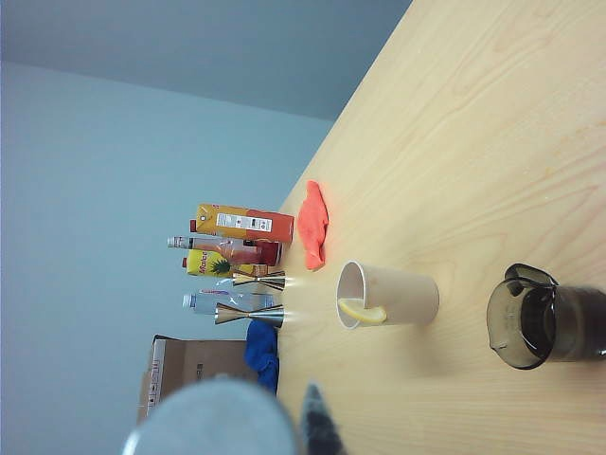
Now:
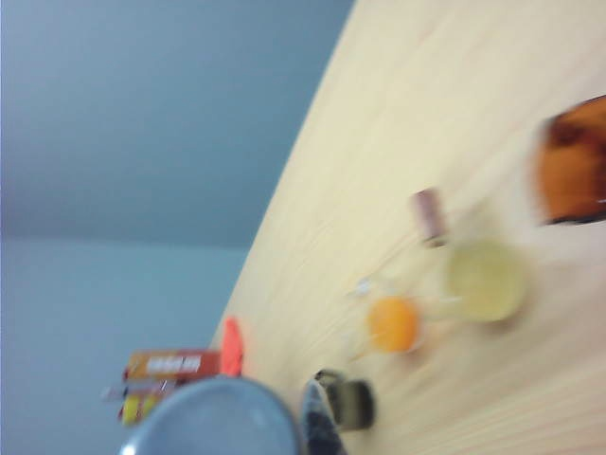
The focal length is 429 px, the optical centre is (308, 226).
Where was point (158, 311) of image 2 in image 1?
[219, 169]
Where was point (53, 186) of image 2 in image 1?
[114, 13]
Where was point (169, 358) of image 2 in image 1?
[239, 217]
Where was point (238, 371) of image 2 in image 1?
[321, 241]
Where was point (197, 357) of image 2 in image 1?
[268, 220]
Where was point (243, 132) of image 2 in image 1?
out of view
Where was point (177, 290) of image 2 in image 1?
[239, 150]
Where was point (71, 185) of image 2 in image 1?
[133, 14]
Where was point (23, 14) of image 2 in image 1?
out of view
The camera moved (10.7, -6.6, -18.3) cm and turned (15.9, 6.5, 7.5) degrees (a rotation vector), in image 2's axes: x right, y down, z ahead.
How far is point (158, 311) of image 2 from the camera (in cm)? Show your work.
Match in image 1: (219, 169)
Lens distortion: small
Corrected for the turn = (219, 169) rotated by (-15.9, -6.5, -7.5) degrees = (167, 305)
Parallax in x = 167 - 158 = 9 px, too small to triangulate
Estimated depth ~ 257.4 cm
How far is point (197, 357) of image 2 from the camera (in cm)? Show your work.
Match in image 1: (268, 220)
Lens distortion: small
Corrected for the turn = (268, 220) rotated by (-15.9, -6.5, -7.5) degrees = (223, 352)
Parallax in x = 223 - 197 = 26 px
Pixels from centre = 223 - 308 = -85 px
Depth = (focal length * move right - pixels from centre * move ahead) / parallax = (429 * 10.7 - (-85) * (-18.3)) / 26 = (4590.3 - 1555.5) / 26 = 3034.8 / 26 = 116.7 cm
